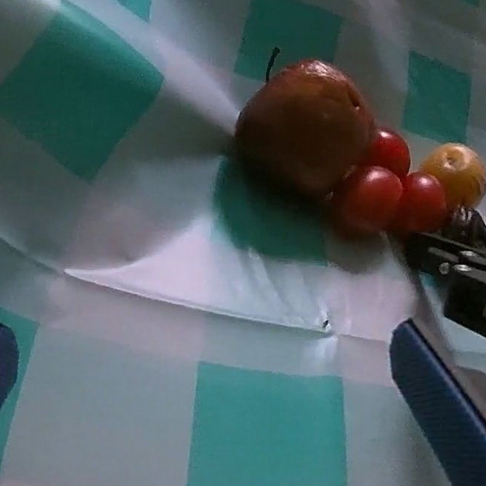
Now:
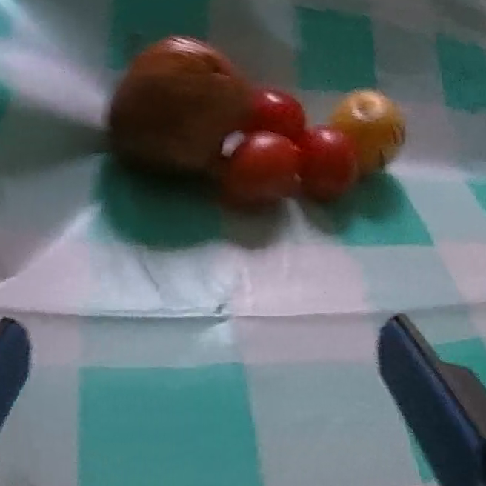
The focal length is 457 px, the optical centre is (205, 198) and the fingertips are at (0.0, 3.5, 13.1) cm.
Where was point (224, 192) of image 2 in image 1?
[335, 216]
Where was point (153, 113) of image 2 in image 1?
[289, 130]
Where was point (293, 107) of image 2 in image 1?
[402, 148]
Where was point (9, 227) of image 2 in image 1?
[139, 212]
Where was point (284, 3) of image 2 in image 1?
[402, 46]
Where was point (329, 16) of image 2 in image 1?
[436, 66]
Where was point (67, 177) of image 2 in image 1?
[195, 173]
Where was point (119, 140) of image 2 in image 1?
[245, 148]
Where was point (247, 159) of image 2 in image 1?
[361, 190]
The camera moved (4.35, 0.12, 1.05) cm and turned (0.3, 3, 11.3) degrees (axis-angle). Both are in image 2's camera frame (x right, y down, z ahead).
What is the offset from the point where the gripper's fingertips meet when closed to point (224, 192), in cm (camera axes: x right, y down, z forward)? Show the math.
In image 1: (335, 216)
Lens distortion: small
Without the rotation = (335, 216) rotated by (-0.3, -3, -11.3) degrees = (311, 195)
Disparity in x = 311 - 224 = 87 px
Pixels from centre = 311 - 205 = 106 px
Depth = (focal length * move right - pixels from centre * move ahead) / disparity = (457 * 4.35 - 106 * 1.05) / 87 = (1987.95 - 111.3) / 87 = 1876.65 / 87 = 21.6 cm
Right of the camera = (x - centre x) * depth / focal length = (224 - 205) * 21.6 / 457 = 0.9 cm
Down from the camera = (y - centre y) * depth / focal length = (192 - 198) * 21.6 / 457 = -0.3 cm
Offset = (right, down, depth) - fingertips = (0.9, -0.3, 21.6) - (0.0, 3.5, 13.1) = (0.9, -3.8, 8.5) cm
Would the fingertips close on that exact spot? no
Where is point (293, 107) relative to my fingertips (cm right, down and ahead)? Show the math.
In image 1: (402, 148)
Lens distortion: too large to triangulate
Depth by eye ~ 22.8 cm
Right of the camera ~ 4.5 cm
Down from the camera ~ -4.7 cm
Offset = (right, down, depth) - fingertips = (4.5, -4.7, 22.8) - (0.0, 3.5, 13.1) = (4.5, -8.2, 9.7) cm
Would the fingertips close on that exact spot? no
